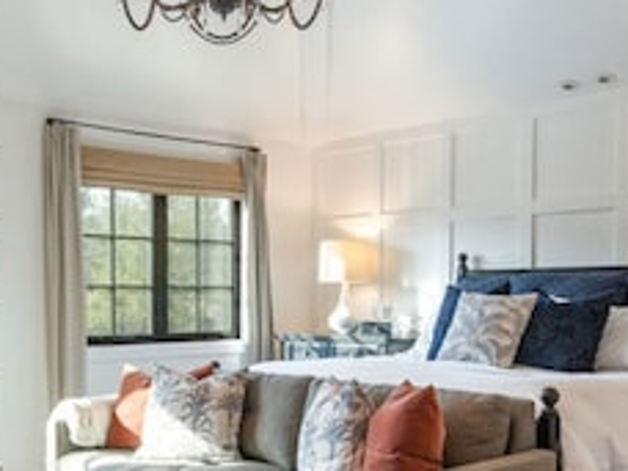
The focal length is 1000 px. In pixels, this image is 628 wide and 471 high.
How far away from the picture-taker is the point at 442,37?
5.47m

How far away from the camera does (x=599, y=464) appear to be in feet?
12.5

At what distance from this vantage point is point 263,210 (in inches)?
269

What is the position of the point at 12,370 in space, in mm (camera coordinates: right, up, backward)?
(-1726, -770, -5559)

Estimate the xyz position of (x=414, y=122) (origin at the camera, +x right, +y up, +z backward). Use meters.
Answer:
(0.64, 0.73, -6.53)

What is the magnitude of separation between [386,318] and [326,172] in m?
1.20

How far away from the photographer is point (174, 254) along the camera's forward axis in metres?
6.52

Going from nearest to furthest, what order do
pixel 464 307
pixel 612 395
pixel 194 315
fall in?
pixel 612 395 < pixel 464 307 < pixel 194 315

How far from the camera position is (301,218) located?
7.23 metres

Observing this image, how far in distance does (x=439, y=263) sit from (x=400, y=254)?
336 mm

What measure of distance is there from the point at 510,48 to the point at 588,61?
0.40 meters

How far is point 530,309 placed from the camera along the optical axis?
511 centimetres

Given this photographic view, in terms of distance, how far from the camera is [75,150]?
5762 mm

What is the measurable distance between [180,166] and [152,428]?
260 centimetres

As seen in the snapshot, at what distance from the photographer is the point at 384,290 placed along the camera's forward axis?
6749 millimetres

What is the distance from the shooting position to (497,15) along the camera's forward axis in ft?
17.0

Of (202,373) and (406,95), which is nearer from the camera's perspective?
(202,373)

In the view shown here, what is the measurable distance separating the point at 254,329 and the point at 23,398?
1.76m

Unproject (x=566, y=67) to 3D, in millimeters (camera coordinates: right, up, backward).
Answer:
(1339, 905, -5483)

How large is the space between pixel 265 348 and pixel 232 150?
1373 mm

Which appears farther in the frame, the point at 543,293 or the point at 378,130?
the point at 378,130

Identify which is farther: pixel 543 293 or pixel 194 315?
pixel 194 315

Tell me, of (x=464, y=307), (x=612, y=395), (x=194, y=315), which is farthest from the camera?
(x=194, y=315)
